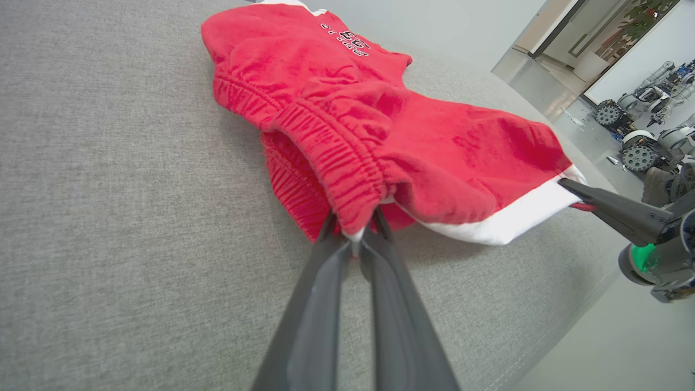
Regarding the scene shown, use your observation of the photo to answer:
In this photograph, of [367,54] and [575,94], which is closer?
[367,54]

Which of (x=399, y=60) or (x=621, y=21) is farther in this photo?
(x=621, y=21)

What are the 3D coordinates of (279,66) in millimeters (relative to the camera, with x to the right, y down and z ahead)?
(-42, -80, 160)

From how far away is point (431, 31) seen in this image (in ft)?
2.688

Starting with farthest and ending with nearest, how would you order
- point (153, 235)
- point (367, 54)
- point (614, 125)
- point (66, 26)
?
point (614, 125) > point (367, 54) > point (66, 26) > point (153, 235)

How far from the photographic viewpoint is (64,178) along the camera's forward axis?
12.0 centimetres

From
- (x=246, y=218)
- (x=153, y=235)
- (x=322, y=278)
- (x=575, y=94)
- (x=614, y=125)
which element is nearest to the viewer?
(x=322, y=278)

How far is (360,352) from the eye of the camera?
14.1 cm

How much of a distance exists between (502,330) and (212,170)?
0.729 feet

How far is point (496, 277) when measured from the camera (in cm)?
20.9

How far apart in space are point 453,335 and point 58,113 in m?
0.262

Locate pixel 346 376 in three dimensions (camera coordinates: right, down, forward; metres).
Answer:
(0.000, 0.089, 0.133)

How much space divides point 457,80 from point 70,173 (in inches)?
18.41

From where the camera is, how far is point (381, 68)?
28.9 cm

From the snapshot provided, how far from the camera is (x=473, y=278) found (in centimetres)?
19.7

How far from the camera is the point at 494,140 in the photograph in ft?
0.845

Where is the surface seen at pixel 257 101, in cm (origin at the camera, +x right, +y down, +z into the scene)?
(-5.0, -5.2, 14.5)

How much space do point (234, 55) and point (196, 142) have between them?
5.7 centimetres

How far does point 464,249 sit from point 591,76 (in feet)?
17.012

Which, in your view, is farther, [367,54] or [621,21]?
[621,21]

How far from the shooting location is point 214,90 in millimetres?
153

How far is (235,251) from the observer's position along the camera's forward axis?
0.447 ft

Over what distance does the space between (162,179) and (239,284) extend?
0.070 metres
